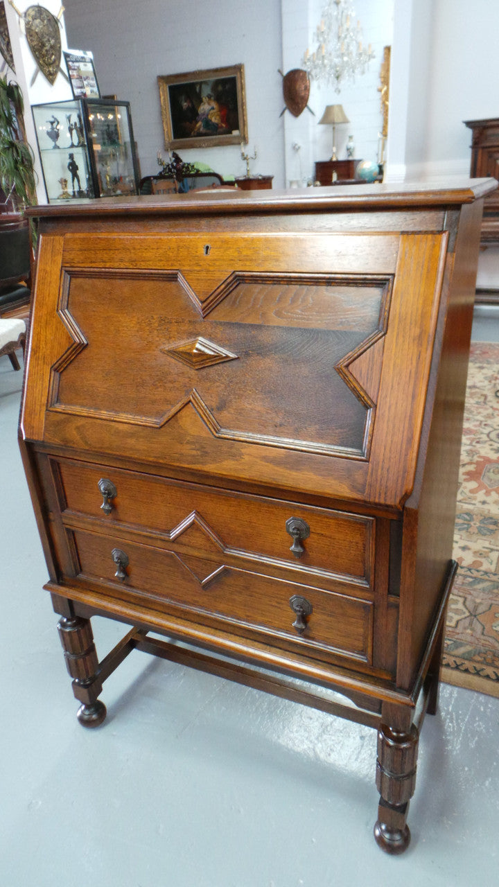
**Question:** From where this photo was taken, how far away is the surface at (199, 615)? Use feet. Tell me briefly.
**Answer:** 5.0 feet or so.

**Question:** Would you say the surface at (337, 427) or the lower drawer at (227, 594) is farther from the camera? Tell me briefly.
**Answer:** The lower drawer at (227, 594) is farther.

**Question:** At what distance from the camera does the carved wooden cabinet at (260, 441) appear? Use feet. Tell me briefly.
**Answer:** It's about 4.3 feet away.

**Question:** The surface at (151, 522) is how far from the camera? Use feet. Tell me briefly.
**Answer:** Around 5.0 feet.

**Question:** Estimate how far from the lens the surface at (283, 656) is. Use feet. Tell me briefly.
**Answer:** Estimated at 4.8 feet.

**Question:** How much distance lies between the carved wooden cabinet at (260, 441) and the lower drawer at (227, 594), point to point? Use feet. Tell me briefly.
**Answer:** Around 1.1 feet.

